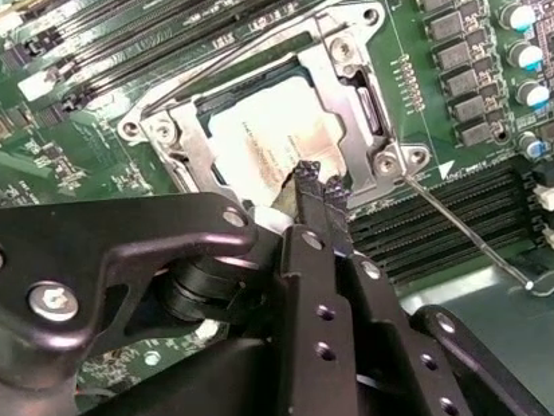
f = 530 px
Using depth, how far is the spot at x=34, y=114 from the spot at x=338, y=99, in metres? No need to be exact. 0.11
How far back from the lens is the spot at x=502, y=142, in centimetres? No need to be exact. 21
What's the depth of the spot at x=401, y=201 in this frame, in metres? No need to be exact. 0.22
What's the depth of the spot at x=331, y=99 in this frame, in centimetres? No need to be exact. 19
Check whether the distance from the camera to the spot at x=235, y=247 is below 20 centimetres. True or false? True
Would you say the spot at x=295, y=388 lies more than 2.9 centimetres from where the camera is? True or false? True
